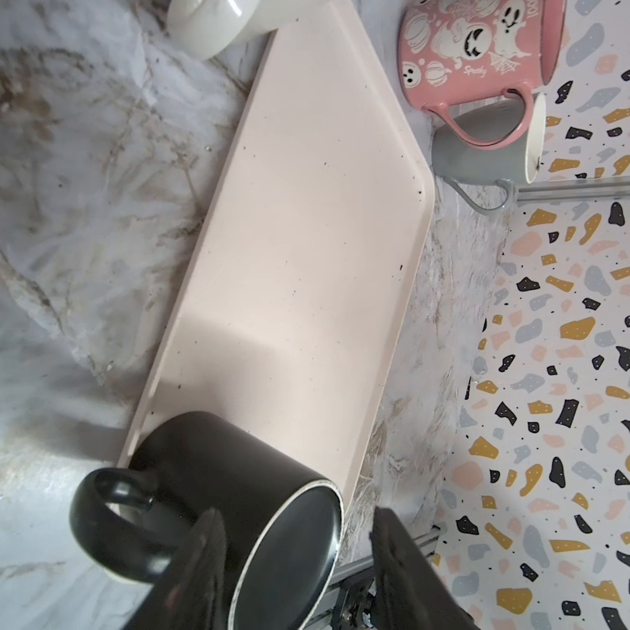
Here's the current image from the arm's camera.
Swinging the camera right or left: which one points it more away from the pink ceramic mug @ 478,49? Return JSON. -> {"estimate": "left"}
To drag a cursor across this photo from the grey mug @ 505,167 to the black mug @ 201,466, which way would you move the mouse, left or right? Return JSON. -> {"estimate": "left"}
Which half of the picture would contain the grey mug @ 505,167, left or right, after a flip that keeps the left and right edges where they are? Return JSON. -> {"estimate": "right"}
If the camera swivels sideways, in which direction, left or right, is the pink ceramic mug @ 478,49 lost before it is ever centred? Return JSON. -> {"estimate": "left"}
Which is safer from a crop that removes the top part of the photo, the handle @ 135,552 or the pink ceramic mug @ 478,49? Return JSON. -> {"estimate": "the handle"}
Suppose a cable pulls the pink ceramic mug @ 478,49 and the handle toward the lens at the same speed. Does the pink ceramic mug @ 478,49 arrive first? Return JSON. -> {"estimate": "no"}
